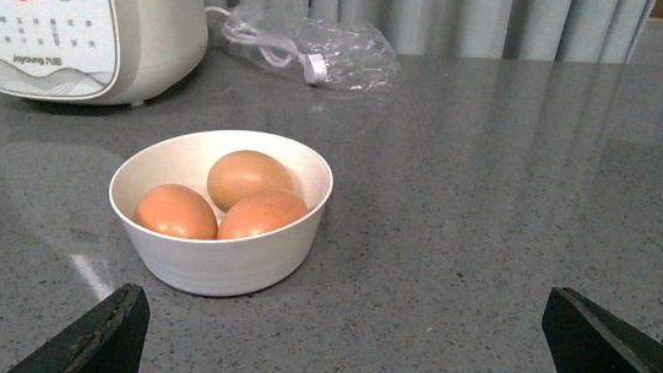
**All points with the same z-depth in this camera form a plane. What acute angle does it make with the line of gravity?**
30 deg

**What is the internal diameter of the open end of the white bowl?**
11 centimetres

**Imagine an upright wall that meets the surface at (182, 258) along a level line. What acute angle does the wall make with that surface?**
17 deg

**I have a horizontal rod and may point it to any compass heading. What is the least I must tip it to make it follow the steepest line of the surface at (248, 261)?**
75 deg

